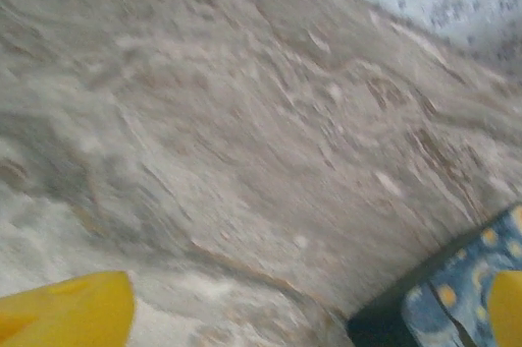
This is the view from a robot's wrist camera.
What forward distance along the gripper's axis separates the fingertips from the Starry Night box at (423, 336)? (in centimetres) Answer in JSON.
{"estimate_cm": 9.8}
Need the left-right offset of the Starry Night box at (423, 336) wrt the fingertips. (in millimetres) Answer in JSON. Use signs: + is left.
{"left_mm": -69}
